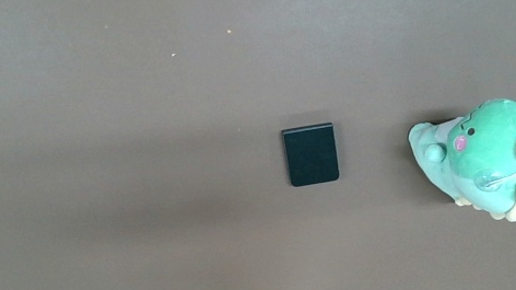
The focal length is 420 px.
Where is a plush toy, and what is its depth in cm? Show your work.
Position in the image: (490, 158)
Edge pixels: (471, 113), (505, 218)
Size in the image = sqrt((505 - 471)^2 + (218 - 113)^2) = 110 px
Physical size: about 12.2 cm
Depth = focal length * physical size / size in the image = 420 * 12.2 / 110 = 46.6 cm
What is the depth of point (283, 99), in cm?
59.4
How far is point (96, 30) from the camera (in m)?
0.578
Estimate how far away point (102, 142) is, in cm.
61.9
